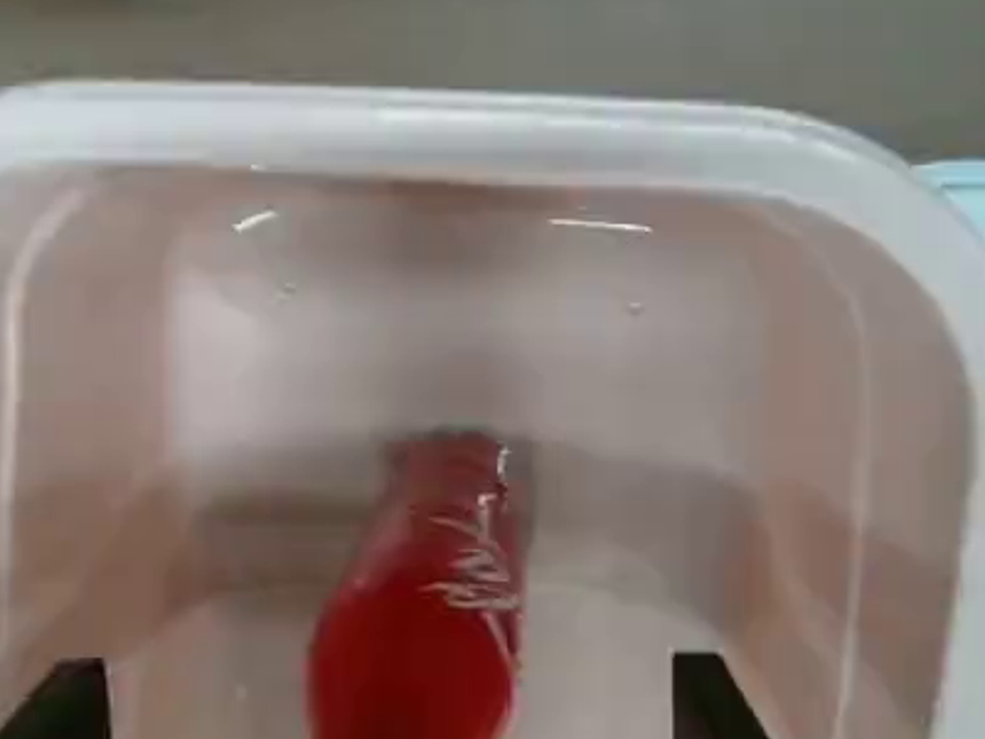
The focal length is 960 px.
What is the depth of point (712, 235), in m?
0.298
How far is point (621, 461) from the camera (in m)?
0.322
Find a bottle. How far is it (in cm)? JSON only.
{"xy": [412, 666], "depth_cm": 20.3}
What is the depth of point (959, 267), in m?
0.165
